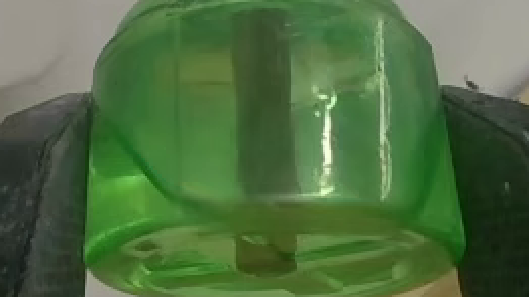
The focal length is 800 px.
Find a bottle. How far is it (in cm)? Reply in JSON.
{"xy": [271, 164], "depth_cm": 8.1}
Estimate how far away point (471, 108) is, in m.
0.088
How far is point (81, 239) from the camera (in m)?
0.086
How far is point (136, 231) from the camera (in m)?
0.084
